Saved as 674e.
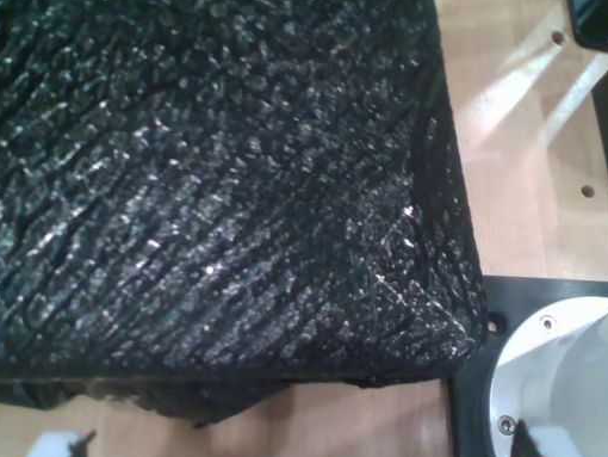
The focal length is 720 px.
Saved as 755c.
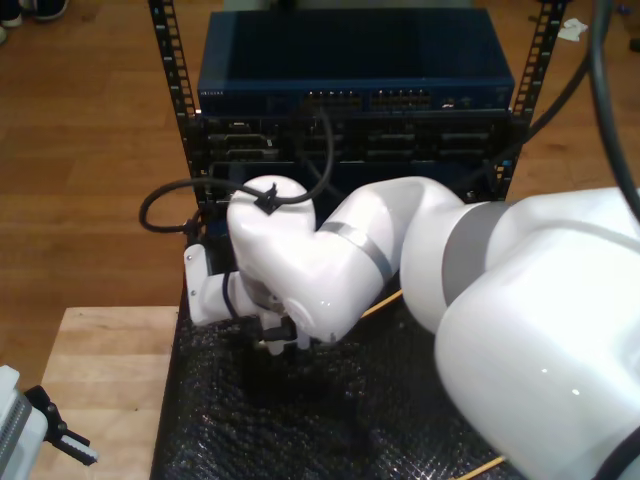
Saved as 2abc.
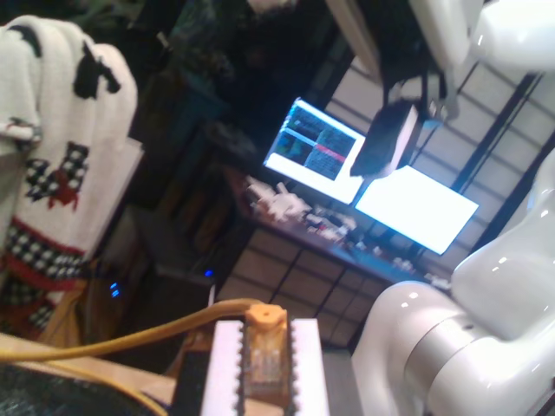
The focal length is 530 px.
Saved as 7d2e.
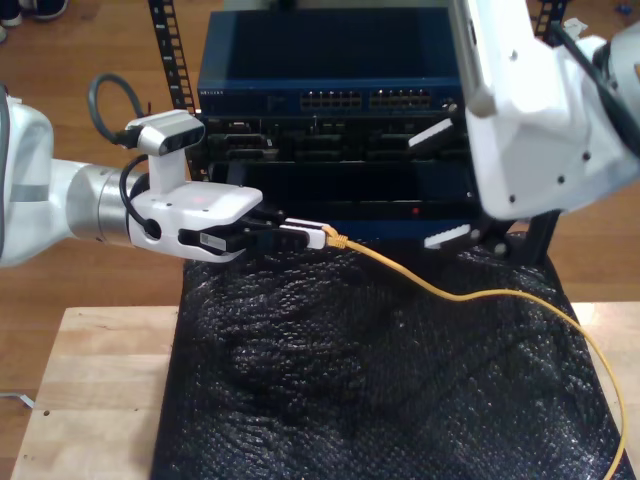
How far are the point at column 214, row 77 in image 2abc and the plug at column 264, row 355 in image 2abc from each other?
258.6 centimetres or so.
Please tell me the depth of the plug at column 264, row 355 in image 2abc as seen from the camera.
Roughly 12.4 centimetres from the viewpoint.
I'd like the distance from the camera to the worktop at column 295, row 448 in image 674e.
31.4 centimetres from the camera.
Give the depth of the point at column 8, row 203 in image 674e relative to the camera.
I'd say 23.0 centimetres.
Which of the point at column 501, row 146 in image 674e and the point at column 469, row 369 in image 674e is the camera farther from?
the point at column 501, row 146 in image 674e
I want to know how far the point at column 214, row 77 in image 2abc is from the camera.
That's 259.7 centimetres.
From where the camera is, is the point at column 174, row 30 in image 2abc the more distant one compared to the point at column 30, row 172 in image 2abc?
Yes.
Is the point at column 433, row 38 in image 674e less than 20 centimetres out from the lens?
No.
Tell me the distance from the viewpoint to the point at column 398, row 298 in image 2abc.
About 56.6 centimetres.
